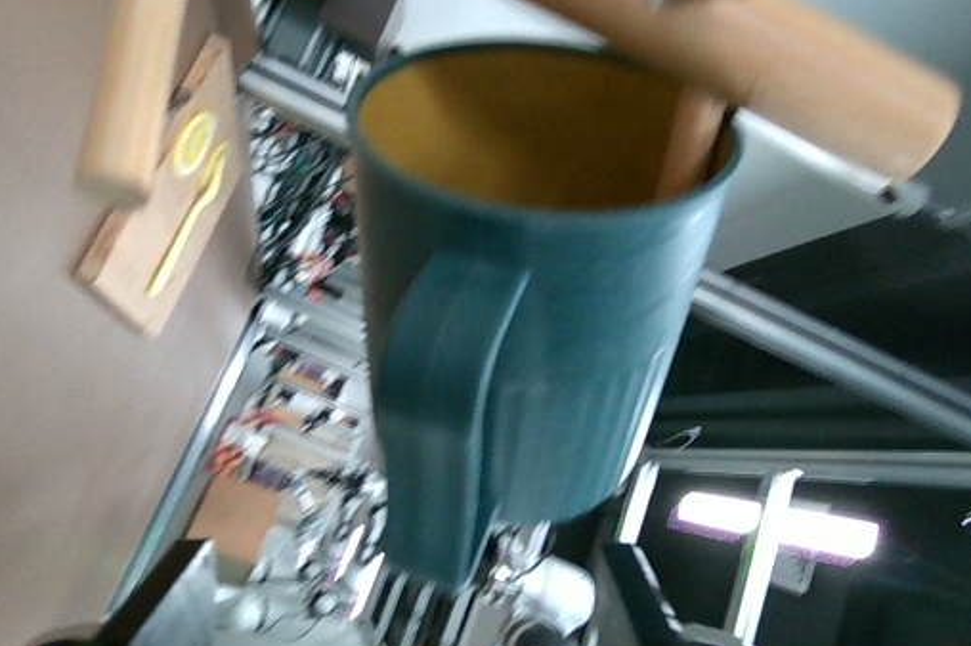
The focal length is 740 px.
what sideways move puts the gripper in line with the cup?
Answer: About 0.024 metres right.
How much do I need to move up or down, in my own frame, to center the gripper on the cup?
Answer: Should be 0.069 metres up.
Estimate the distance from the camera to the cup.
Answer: Maybe 0.134 metres.
